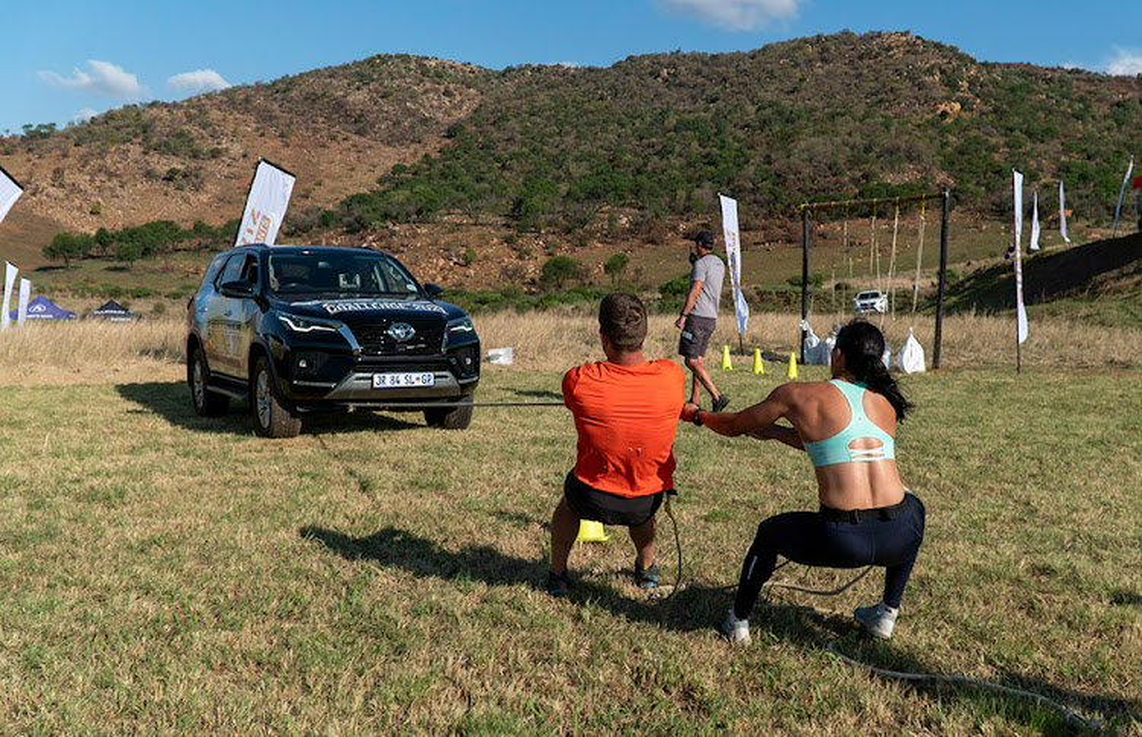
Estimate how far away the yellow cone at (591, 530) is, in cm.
464.5
